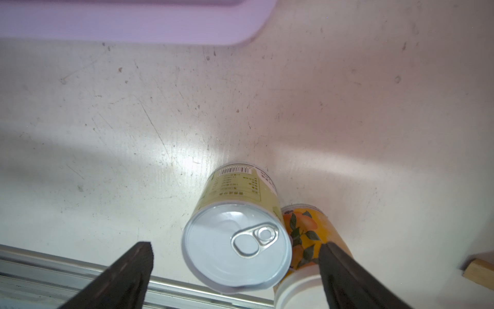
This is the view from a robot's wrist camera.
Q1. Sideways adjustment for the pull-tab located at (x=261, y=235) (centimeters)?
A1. 1.4 cm right.

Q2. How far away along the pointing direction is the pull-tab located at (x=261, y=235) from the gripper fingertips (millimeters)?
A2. Estimated 18 mm.

